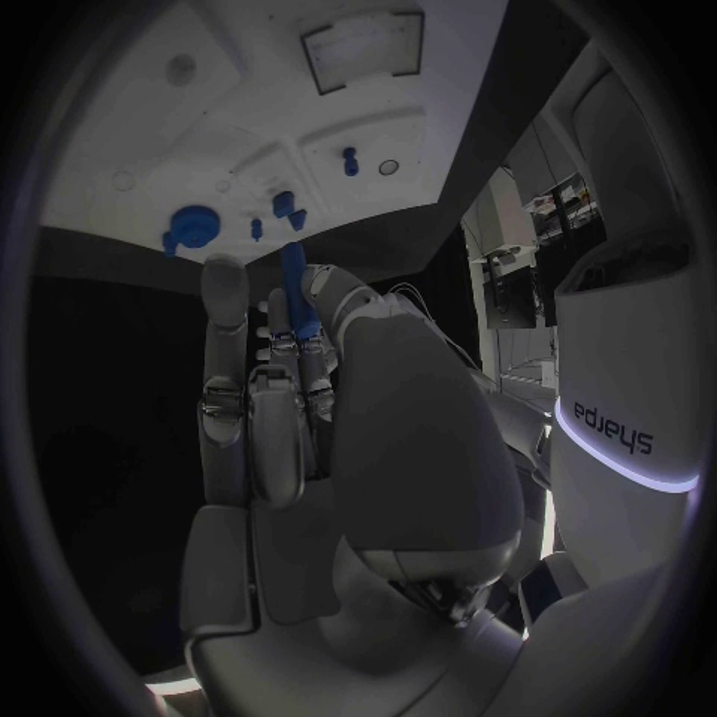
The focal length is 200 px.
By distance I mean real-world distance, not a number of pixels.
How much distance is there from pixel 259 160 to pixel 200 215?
8.4 cm

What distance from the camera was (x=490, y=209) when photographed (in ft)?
3.499

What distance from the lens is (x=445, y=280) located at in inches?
47.92

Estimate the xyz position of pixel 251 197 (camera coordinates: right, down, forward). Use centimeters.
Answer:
(-11.2, -14.1, 17.7)

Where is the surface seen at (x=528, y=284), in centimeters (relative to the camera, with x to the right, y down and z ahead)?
(124.5, -42.2, 108.1)

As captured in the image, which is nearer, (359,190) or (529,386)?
(359,190)

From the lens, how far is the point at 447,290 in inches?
47.96

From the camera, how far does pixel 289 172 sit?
16.0 centimetres

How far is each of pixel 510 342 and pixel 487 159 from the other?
365.3 cm

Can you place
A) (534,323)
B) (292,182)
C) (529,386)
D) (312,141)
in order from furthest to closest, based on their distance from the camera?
(529,386) > (534,323) > (292,182) > (312,141)

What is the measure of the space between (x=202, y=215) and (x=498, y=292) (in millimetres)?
1638

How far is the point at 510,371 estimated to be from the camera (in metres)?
2.915

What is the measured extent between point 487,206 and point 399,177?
4.681 ft

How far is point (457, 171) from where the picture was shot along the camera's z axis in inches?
7.67

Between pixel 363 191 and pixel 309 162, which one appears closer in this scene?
pixel 309 162

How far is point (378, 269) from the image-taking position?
0.560 metres

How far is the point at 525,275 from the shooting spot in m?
1.098
